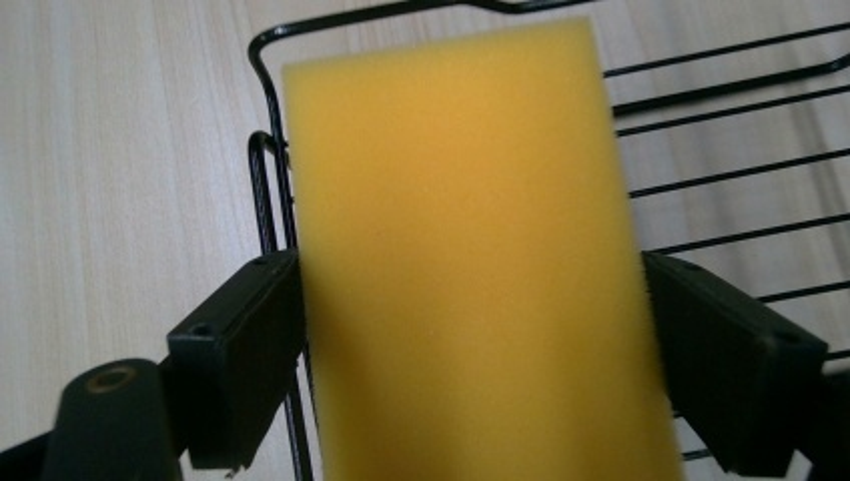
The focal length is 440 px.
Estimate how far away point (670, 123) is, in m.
0.156
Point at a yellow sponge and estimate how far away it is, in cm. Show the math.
Location: (472, 261)
Edges: (306, 297), (633, 248)
Size in pixels = sqrt((633 - 306)^2 + (297 - 248)^2) = 331 px
True size: about 6.0 cm
Depth = focal length * true size / size in pixels = 440 * 6.0 / 331 = 8.0 cm
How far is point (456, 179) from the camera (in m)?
0.088
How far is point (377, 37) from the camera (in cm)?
16.8
